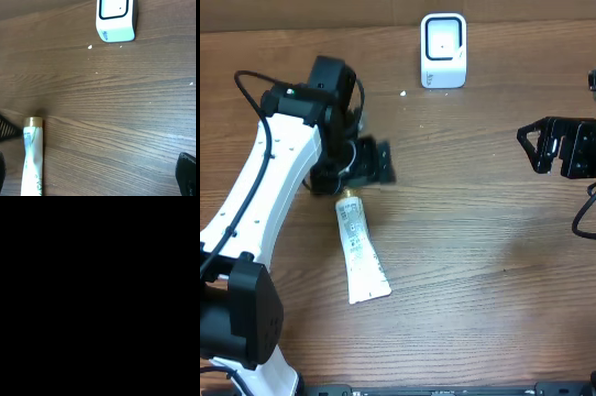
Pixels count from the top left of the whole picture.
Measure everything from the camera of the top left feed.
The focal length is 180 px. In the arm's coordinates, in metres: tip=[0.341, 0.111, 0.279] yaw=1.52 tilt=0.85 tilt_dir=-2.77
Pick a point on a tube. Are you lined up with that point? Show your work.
Tube: at (33, 159)
Spot straight below the gripper: (152, 158)
Gap right in the image ~ -0.273 m
Gap up in the image ~ -0.007 m
Image right, in the arm's axes = (cos(yaw), sin(yaw)) = (cos(1.52), sin(1.52)) = (0.051, 0.999)
Image up, in the arm's axes = (-sin(yaw), cos(yaw)) = (-0.999, 0.051)
Move = gap right * image right + gap up * image up = -0.273 * (0.051, 0.999) + (-0.007) * (-0.999, 0.051) = (-0.007, -0.273) m
Target = tip + move = (0.341, 0.111) + (-0.007, -0.273) = (0.334, -0.162) m
Length of the move = sqrt((-0.007)**2 + (-0.273)**2) = 0.273 m
Lined up (within 0.02 m)? 0.273 >= 0.02, so no
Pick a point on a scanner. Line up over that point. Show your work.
Scanner: at (116, 21)
Spot straight below the gripper: (152, 158)
Gap right in the image ~ -0.043 m
Gap up in the image ~ 0.296 m
Image right, in the arm's axes = (cos(yaw), sin(yaw)) = (cos(1.52), sin(1.52)) = (0.051, 0.999)
Image up, in the arm's axes = (-sin(yaw), cos(yaw)) = (-0.999, 0.051)
Move = gap right * image right + gap up * image up = -0.043 * (0.051, 0.999) + 0.296 * (-0.999, 0.051) = (-0.298, -0.028) m
Target = tip + move = (0.341, 0.111) + (-0.298, -0.028) = (0.043, 0.083) m
Length of the move = sqrt((-0.298)**2 + (-0.028)**2) = 0.299 m
Lined up before the move (within 0.02 m)? 0.299 >= 0.02, so no
